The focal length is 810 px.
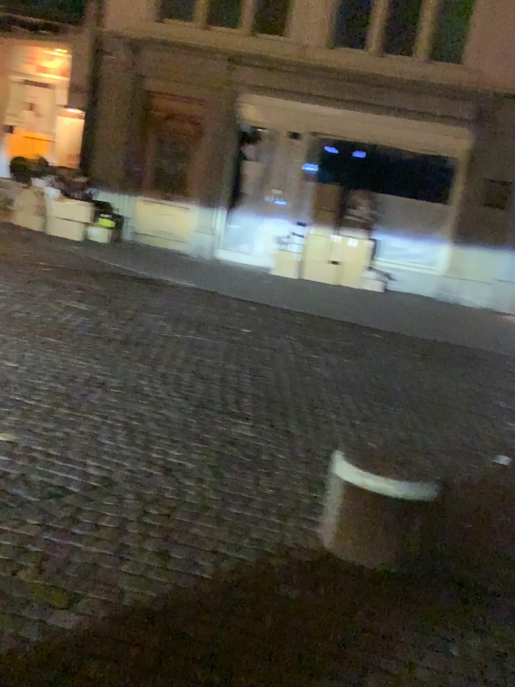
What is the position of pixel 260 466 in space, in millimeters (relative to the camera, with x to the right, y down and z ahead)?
(18, 646, 4221)

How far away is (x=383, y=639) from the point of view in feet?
8.71

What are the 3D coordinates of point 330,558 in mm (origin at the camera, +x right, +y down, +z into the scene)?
(290, 867, 3225)

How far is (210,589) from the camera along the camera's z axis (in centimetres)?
284

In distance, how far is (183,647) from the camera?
2.44m

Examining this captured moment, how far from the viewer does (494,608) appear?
298cm

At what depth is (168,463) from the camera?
160 inches

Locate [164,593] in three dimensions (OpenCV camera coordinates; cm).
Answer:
(-32, 86, 276)

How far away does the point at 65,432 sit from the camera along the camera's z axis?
13.9 ft

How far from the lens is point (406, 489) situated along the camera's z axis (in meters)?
3.13

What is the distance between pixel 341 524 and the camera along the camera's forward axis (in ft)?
10.7

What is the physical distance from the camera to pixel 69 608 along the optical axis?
2563 millimetres
